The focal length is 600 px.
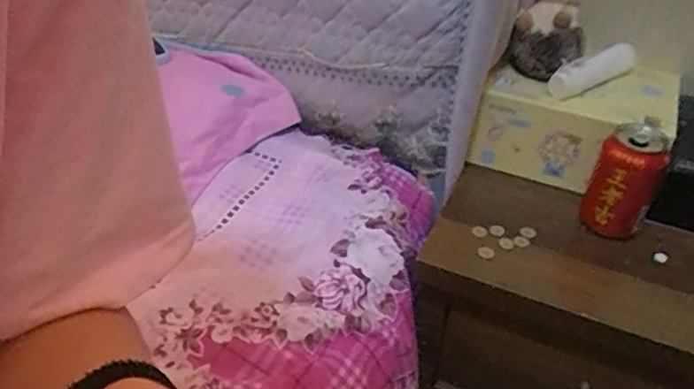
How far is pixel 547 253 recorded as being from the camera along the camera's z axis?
2.024 feet

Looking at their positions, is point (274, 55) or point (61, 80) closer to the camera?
point (61, 80)

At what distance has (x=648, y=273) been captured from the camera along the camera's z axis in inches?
24.31

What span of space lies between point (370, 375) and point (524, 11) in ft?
1.350

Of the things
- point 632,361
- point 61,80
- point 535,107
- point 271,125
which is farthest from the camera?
point 271,125

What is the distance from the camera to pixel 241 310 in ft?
1.849

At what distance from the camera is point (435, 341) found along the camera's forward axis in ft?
2.310

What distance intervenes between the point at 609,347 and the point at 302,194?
355mm

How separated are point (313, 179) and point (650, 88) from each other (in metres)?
0.398

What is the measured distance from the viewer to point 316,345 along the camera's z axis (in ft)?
1.867

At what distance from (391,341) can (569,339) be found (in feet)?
0.564

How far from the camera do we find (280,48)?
768 mm

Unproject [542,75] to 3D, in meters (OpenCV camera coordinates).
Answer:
(0.212, -0.129, 0.654)

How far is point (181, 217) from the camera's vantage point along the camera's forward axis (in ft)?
1.128

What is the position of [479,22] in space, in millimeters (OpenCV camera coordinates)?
(134, -174, 610)

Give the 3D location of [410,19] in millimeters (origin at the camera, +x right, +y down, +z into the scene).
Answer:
(69, -191, 658)

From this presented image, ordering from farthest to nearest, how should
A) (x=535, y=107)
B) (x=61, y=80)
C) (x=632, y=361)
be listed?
(x=535, y=107)
(x=632, y=361)
(x=61, y=80)

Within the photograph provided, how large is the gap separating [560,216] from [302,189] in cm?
29.5

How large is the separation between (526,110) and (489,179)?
108mm

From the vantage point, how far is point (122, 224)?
0.301 metres

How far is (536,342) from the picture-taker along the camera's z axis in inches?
24.14

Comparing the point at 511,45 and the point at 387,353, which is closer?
the point at 387,353
